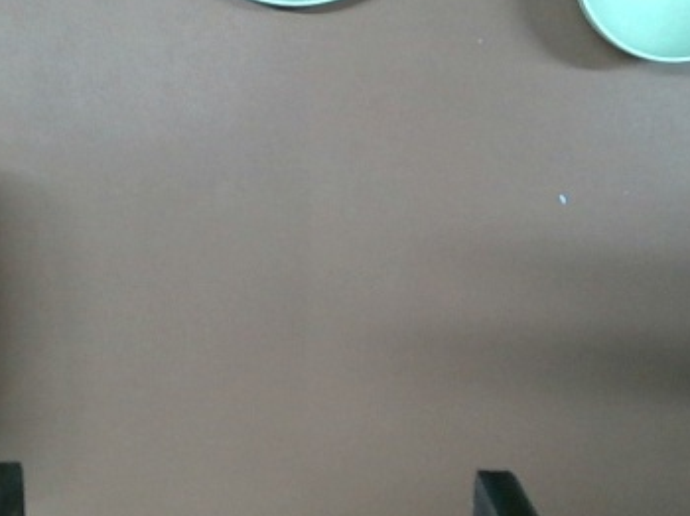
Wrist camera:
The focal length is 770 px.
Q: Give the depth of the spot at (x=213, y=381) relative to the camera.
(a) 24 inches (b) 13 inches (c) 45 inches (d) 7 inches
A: a
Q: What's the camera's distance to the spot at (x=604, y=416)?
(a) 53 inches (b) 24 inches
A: b
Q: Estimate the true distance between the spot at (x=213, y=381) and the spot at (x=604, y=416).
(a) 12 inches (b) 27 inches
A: a
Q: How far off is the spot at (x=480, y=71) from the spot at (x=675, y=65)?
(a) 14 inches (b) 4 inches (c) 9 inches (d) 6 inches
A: d
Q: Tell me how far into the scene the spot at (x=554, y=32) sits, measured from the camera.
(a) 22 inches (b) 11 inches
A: a
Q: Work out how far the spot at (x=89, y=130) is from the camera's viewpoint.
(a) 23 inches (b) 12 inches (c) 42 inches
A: a
